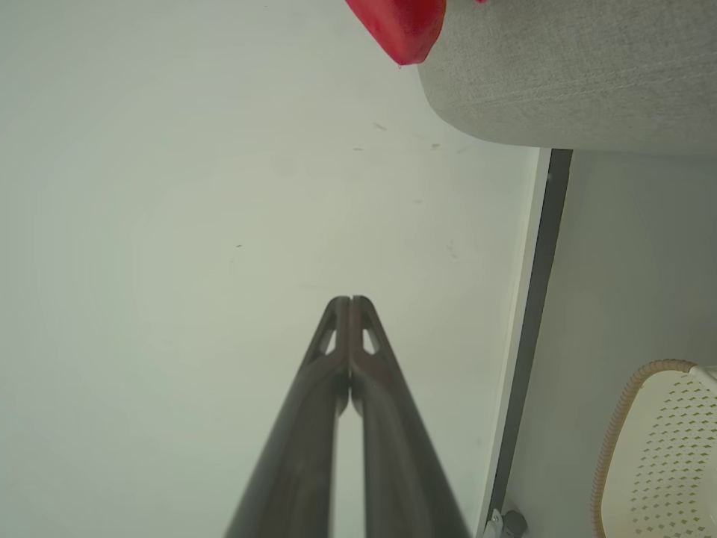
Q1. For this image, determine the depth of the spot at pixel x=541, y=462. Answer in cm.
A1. 76.7 centimetres

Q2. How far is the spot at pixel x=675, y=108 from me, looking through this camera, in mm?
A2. 164 millimetres

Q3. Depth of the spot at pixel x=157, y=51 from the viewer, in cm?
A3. 52.7 centimetres

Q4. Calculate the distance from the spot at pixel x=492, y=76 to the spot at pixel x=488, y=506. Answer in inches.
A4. 42.4 inches

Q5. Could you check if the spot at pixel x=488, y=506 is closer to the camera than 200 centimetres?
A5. yep

